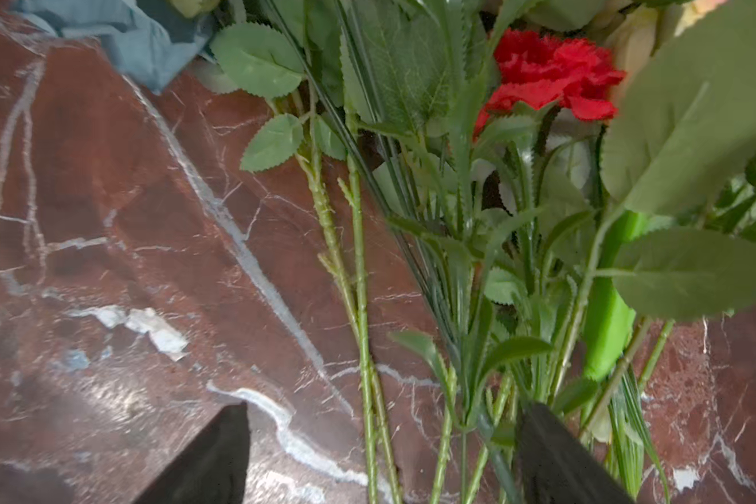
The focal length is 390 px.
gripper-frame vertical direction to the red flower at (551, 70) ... up
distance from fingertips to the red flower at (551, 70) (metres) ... 0.11
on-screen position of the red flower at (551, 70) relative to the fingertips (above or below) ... above
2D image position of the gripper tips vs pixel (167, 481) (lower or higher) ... higher
